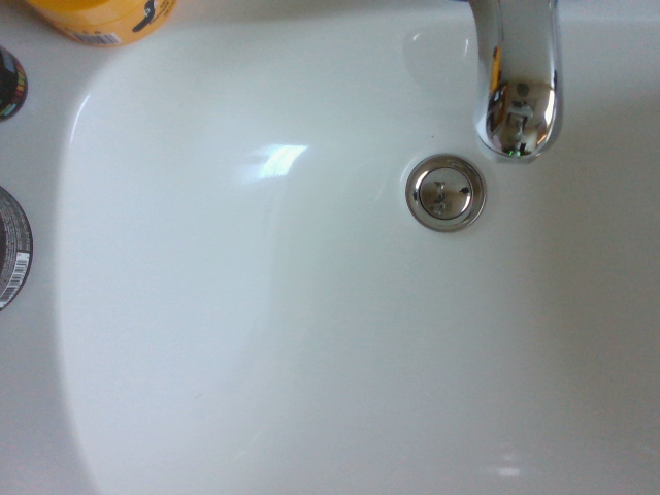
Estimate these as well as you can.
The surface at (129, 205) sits 30.0 centimeters from the camera.
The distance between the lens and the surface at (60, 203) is 29.6 centimeters.
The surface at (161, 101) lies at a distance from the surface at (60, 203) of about 6.7 centimeters.
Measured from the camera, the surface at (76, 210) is 29.5 centimeters away.
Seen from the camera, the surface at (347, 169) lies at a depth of 31.6 centimeters.
